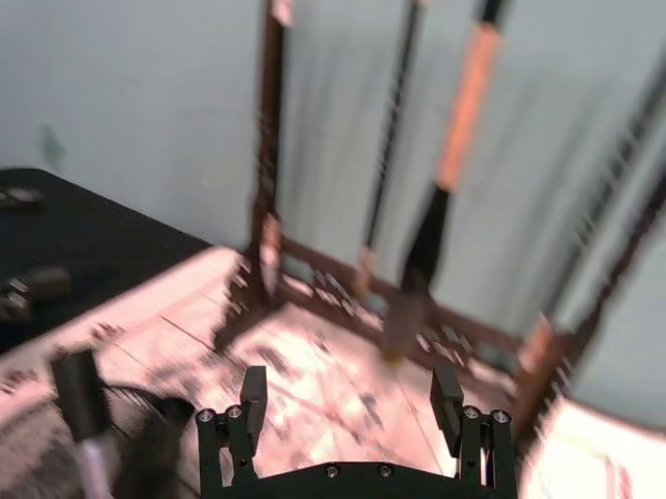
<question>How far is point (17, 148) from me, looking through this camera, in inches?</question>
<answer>27.0 in.</answer>
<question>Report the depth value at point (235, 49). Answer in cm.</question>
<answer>42.7 cm, roughly.</answer>
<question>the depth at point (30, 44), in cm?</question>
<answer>It's roughly 57.0 cm from the lens.</answer>
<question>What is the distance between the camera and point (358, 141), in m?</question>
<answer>That's 0.390 m.</answer>
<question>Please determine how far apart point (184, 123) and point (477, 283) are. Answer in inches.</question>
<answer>That's roughly 15.0 in.</answer>
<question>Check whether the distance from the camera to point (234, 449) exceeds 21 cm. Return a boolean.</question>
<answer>False</answer>
